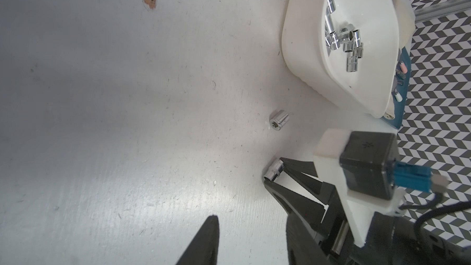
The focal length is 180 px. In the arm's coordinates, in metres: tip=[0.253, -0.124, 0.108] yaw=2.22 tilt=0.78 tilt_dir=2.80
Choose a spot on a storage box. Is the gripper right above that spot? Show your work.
Storage box: at (304, 32)
Spot straight below the gripper: (178, 167)
Error right in the picture: about 0.119 m
Error up in the picture: about 0.127 m
Picture right, in the arm's axes = (cos(yaw), sin(yaw)) = (cos(2.22), sin(2.22)) = (-0.605, 0.797)
Picture up, in the arm's axes = (-sin(yaw), cos(yaw)) = (-0.797, -0.605)
Move = error right * picture right + error up * picture up = 0.119 * (-0.605, 0.797) + 0.127 * (-0.797, -0.605) = (-0.173, 0.018) m
New position = tip + move = (0.253, -0.124) + (-0.173, 0.018) = (0.080, -0.106) m
Distance to move = sqrt((-0.173)^2 + 0.018^2) = 0.174 m
Lined up (within 0.02 m)? 0.174 >= 0.02, so no
